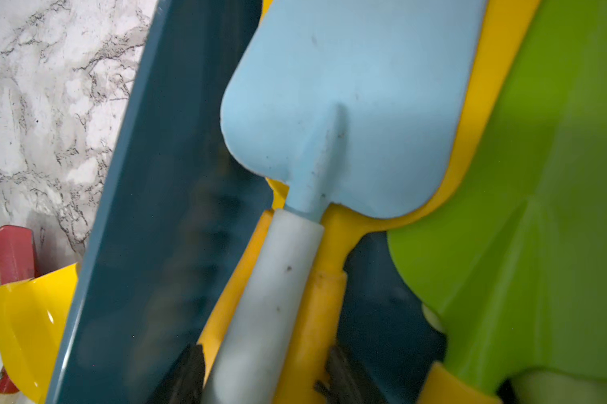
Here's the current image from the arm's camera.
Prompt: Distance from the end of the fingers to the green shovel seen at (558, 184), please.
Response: 0.096 m

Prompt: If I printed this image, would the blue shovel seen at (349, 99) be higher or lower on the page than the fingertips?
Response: Higher

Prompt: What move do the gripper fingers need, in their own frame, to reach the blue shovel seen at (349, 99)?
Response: Right: 0.024 m, up: 0.079 m and forward: 0.023 m

